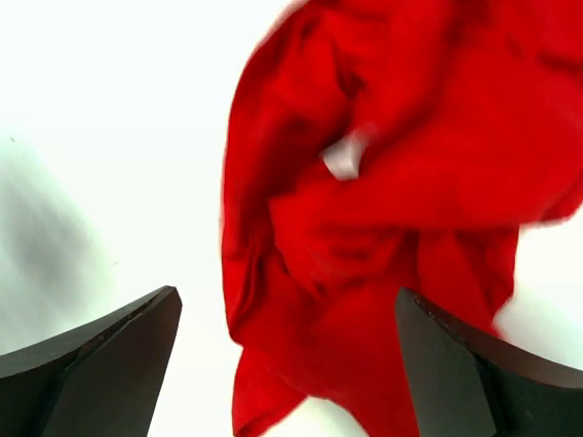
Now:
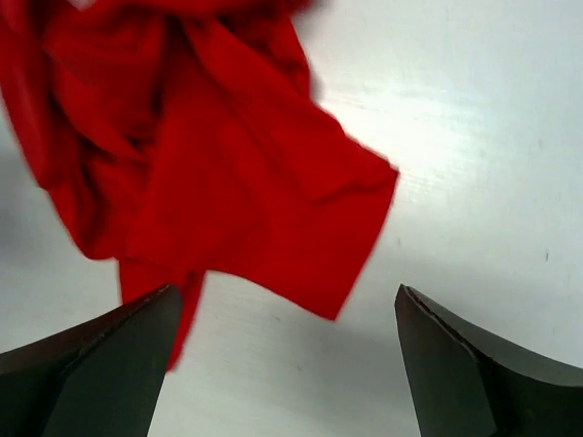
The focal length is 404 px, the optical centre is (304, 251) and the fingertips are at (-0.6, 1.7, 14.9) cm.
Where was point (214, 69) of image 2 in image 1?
[425, 271]
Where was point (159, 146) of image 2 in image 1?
[338, 304]
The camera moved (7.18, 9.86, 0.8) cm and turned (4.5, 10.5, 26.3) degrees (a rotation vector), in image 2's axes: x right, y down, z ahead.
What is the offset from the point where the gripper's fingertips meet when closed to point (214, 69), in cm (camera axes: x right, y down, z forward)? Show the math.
Same point in image 1: (425, 271)
Lens distortion: small
Corrected for the turn = (425, 271) rotated by (-4.5, -10.5, -26.3) degrees = (354, 263)
Parallax in y = 263 - 69 = 194 px
Pixels from centre = 263 - 251 = 12 px
Depth = (focal length · move down - pixels from centre · move ahead) / parallax = (404 · 9.86 - 12 · 0.8) / 194 = (3983.44 - 9.6) / 194 = 3973.84 / 194 = 20.5 cm
Right of the camera = (x - centre x) · depth / focal length = (214 - 304) · 20.5 / 404 = -4.6 cm
Down from the camera = (y - centre y) · depth / focal length = (69 - 251) · 20.5 / 404 = -9.2 cm
From the fingertips = (right, down, depth) - fingertips = (-4.6, -9.2, 20.5) - (-0.6, 1.7, 14.9) = (-4.0, -10.9, 5.6) cm
If I closed now, would that point be between the fingertips? no
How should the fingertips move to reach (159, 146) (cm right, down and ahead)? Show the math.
Same point in image 1: (338, 304)
Lens distortion: small
Corrected for the turn = (338, 304) rotated by (-4.5, -10.5, -26.3) degrees = (294, 331)
Parallax in y = 331 - 146 = 185 px
Pixels from centre = 331 - 251 = 80 px
Depth = (focal length · move down - pixels from centre · move ahead) / parallax = (404 · 9.86 - 80 · 0.8) / 185 = (3983.44 - 64) / 185 = 3919.44 / 185 = 21.2 cm
Right of the camera = (x - centre x) · depth / focal length = (159 - 304) · 21.2 / 404 = -7.6 cm
Down from the camera = (y - centre y) · depth / focal length = (146 - 251) · 21.2 / 404 = -5.5 cm
From the fingertips = (right, down, depth) - fingertips = (-7.6, -5.5, 21.2) - (-0.6, 1.7, 14.9) = (-7.0, -7.2, 6.3) cm
If I closed now, would that point be between the fingertips? no
